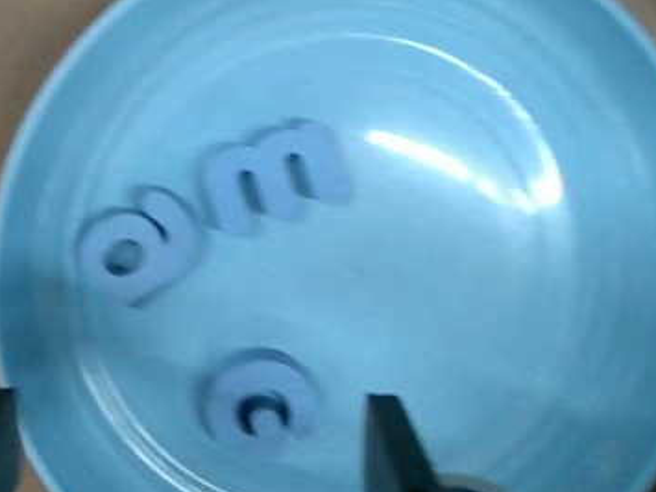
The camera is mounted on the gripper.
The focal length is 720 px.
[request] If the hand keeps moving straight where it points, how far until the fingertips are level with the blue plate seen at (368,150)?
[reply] Around 4.4 cm
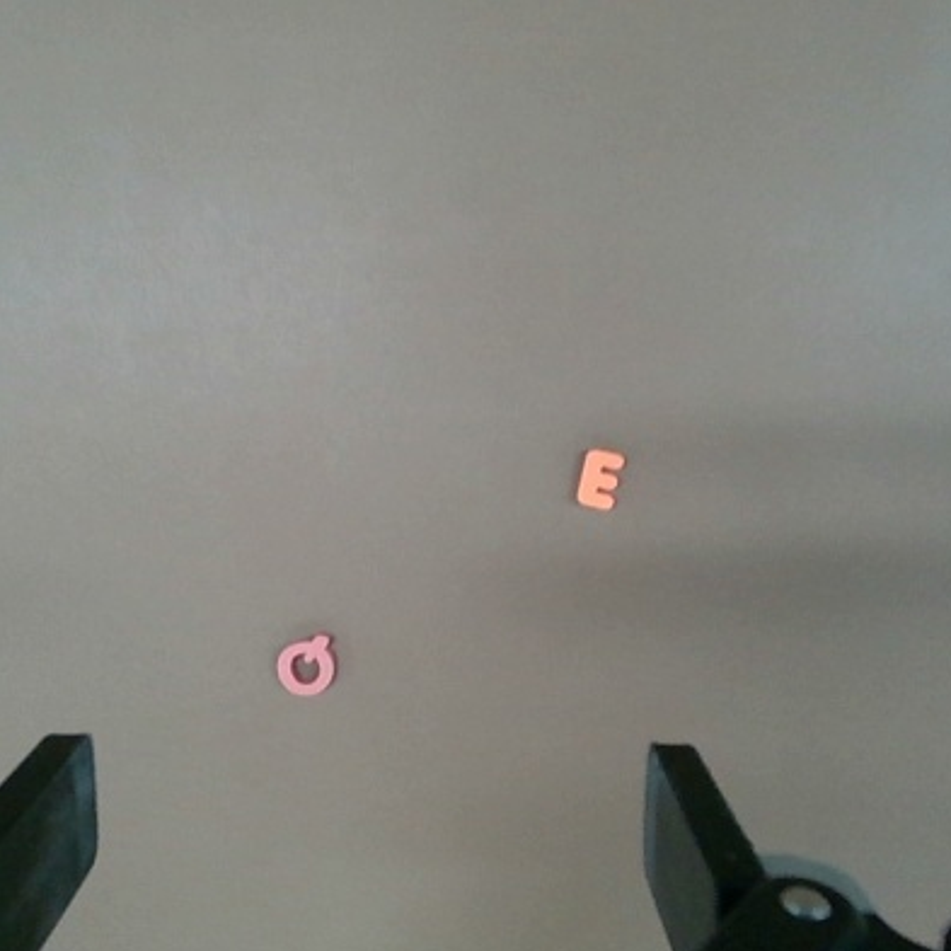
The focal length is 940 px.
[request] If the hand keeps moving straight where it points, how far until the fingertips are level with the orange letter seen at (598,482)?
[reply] Around 36.4 cm
